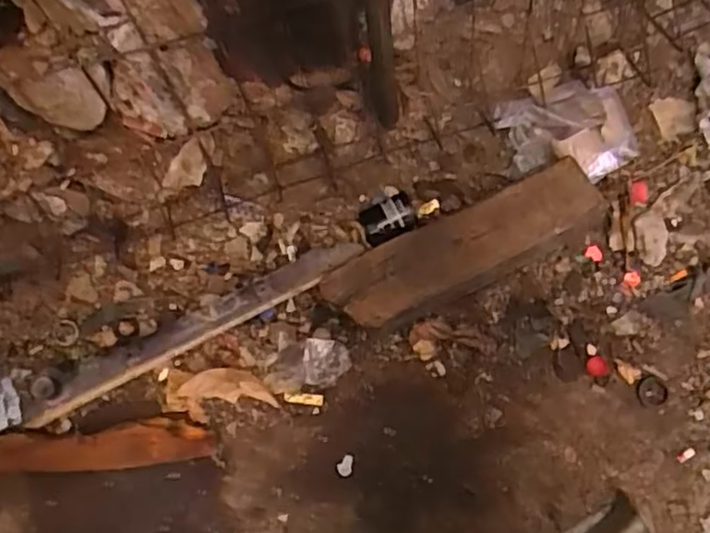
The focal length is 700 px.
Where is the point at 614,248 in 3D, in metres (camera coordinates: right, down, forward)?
(0.426, -0.029, 1.132)

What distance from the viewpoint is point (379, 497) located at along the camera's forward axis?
1.031 m

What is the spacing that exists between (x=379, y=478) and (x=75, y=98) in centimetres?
67.4

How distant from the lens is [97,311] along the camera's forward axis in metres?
1.119

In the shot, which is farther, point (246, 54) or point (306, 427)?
point (306, 427)

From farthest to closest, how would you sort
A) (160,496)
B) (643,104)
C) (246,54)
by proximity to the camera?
(643,104)
(160,496)
(246,54)

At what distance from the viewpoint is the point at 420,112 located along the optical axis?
3.689 feet

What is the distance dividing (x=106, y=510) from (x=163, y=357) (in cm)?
23.4

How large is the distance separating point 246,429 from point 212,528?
0.483ft

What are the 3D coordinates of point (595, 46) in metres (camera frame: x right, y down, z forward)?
(0.401, -0.367, 1.150)

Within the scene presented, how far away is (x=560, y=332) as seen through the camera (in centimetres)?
110.2

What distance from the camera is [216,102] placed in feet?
3.440

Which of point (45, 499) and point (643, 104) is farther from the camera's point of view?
point (643, 104)

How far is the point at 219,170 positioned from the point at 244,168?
0.133ft

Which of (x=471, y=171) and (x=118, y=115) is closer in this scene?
(x=118, y=115)

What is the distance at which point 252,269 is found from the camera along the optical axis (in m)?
1.136

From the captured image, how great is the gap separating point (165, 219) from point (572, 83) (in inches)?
27.14

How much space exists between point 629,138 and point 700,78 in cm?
20.0

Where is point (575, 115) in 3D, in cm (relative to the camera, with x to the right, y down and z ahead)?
(34.9, -24.0, 109.3)

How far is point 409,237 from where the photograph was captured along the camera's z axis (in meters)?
1.083

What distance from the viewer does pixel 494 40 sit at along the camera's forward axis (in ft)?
3.688

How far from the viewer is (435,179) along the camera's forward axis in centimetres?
118.0

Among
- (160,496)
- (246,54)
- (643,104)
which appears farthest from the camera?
(643,104)
